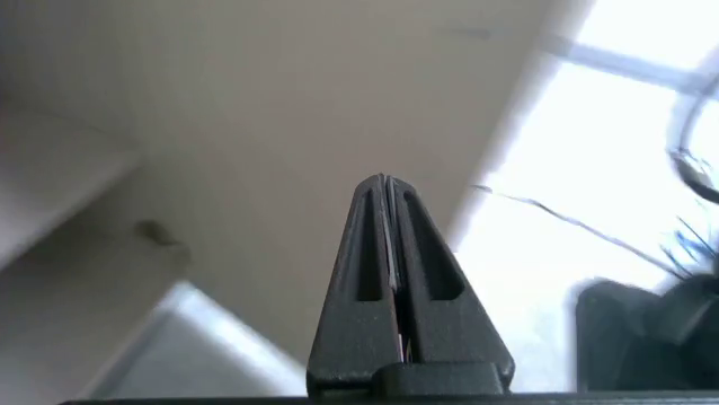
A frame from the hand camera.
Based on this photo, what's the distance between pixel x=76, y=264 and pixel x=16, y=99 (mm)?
292
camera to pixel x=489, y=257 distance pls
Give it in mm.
969
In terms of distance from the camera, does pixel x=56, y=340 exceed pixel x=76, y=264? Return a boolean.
false
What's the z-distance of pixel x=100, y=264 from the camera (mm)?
628
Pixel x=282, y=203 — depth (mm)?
462
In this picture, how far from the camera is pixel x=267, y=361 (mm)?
682
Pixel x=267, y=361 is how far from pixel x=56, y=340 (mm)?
328
